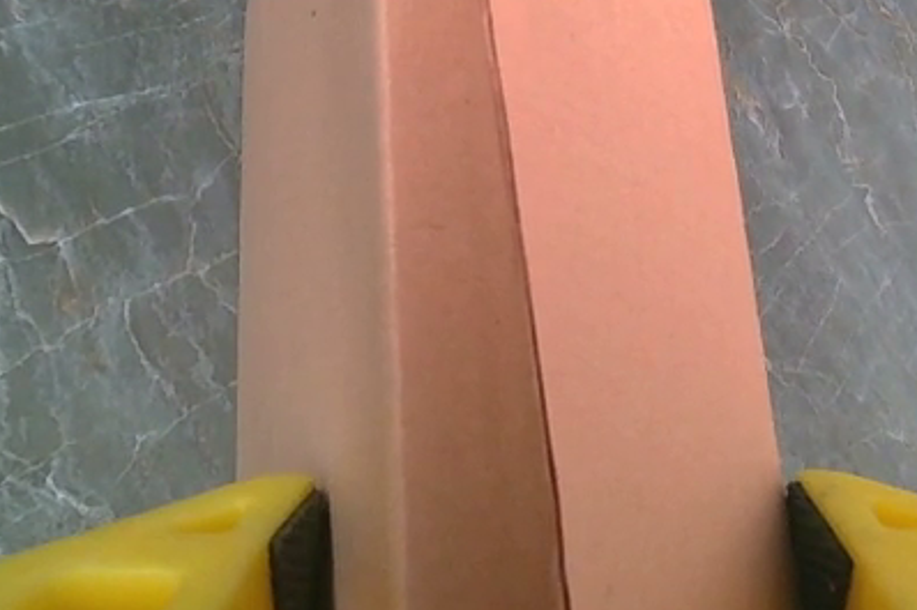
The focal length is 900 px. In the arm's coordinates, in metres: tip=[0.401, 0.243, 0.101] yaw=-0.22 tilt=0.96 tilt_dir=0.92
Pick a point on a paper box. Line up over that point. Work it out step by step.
Paper box: at (590, 212)
Where the gripper would land: (558, 517)
Gap right in the picture: about -0.009 m, ignoring height (the point only appears right of the landing spot because of the viewpoint)
Gap up in the picture: about 0.026 m
Picture right, in the arm's axes = (cos(yaw), sin(yaw)) = (cos(-0.22), sin(-0.22)) = (0.976, -0.218)
Picture up, in the arm's axes = (-sin(yaw), cos(yaw)) = (0.218, 0.976)
Move = gap right * picture right + gap up * picture up = -0.009 * (0.976, -0.218) + 0.026 * (0.218, 0.976) = (-0.003, 0.027) m
Target = tip + move = (0.401, 0.243) + (-0.003, 0.027) = (0.398, 0.270) m
Distance to move = sqrt((-0.003)^2 + 0.027^2) = 0.027 m
Lined up to begin with (within 0.02 m)? 0.027 >= 0.02, so no
